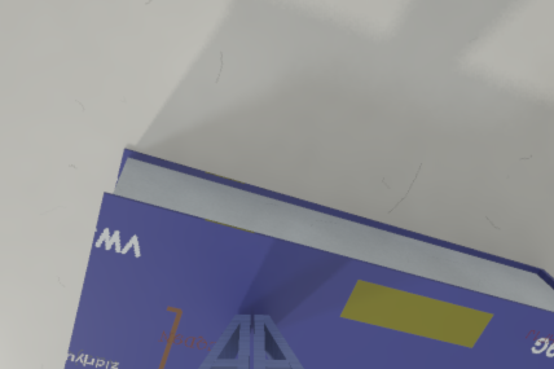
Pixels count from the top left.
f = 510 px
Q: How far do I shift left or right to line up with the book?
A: Roughly 0.024 metres right.
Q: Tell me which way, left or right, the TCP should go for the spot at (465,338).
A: Right for the spot at (465,338).
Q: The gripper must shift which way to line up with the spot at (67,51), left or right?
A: Left, that's it.
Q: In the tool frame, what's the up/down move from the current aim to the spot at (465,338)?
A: 0.009 metres down.
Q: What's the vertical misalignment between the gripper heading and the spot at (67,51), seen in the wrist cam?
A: Around 0.064 metres up, I think.
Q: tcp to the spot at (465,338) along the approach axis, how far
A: 0.007 metres in the pointing direction.
